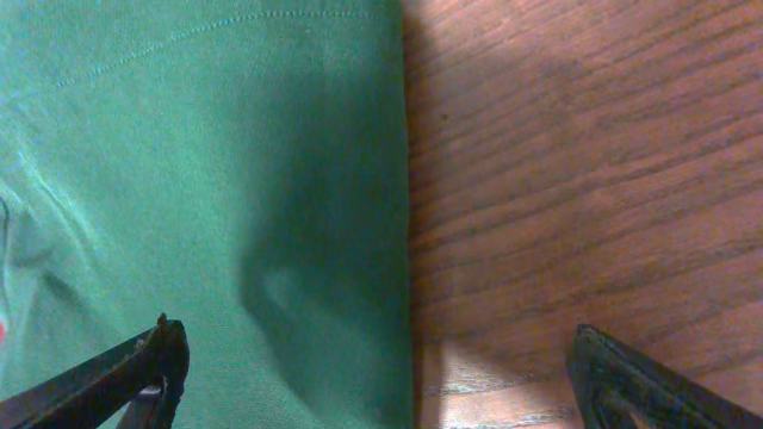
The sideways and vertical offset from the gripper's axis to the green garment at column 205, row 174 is 6.1 cm left and 2.7 cm up.
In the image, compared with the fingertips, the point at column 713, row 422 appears lower.
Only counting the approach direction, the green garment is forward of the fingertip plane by 5.7 cm.
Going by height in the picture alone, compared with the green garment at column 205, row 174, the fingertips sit lower.
